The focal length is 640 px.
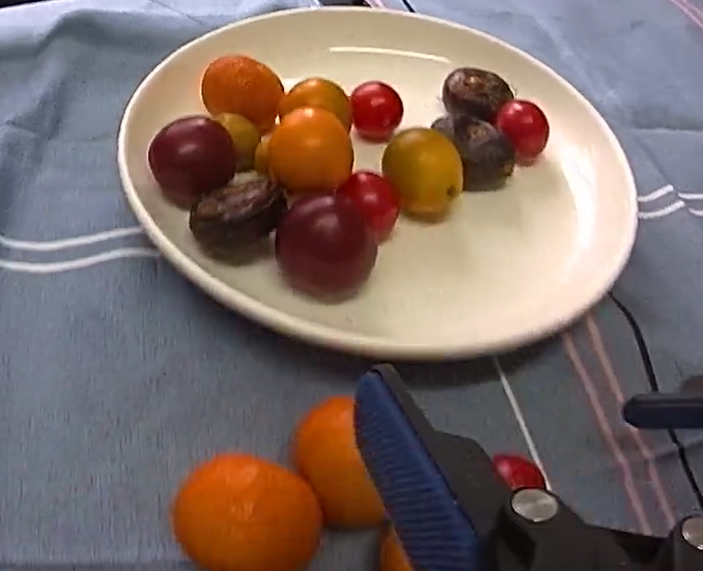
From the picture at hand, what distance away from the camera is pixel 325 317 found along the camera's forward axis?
252 millimetres

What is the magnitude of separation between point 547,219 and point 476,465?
237 millimetres

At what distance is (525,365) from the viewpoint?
263 mm

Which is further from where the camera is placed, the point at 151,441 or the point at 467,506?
the point at 151,441

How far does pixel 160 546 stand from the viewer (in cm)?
19.0

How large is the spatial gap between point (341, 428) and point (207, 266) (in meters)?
0.10

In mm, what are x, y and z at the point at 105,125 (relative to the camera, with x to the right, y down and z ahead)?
(-135, -89, 326)

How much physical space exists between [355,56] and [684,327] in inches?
9.68

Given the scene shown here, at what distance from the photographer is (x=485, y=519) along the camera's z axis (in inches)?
3.39

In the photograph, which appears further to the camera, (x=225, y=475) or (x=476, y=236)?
(x=476, y=236)

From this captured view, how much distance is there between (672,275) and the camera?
1.016 feet

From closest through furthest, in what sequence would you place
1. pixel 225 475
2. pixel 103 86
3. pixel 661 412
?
1. pixel 225 475
2. pixel 661 412
3. pixel 103 86

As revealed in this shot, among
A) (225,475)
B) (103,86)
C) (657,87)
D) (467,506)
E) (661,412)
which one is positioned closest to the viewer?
(467,506)

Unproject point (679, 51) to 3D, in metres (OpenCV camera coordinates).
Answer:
(0.305, -0.186, 0.485)

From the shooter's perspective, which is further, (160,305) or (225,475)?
(160,305)

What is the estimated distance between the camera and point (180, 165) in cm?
26.1

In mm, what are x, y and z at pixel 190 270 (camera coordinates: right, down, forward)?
(-58, -5, 226)

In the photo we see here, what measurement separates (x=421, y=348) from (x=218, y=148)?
0.12 m

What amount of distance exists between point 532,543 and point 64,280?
9.00 inches

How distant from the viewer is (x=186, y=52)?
12.89 inches

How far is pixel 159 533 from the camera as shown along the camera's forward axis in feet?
0.64

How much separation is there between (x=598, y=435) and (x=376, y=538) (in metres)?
0.10

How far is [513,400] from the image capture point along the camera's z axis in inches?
9.89
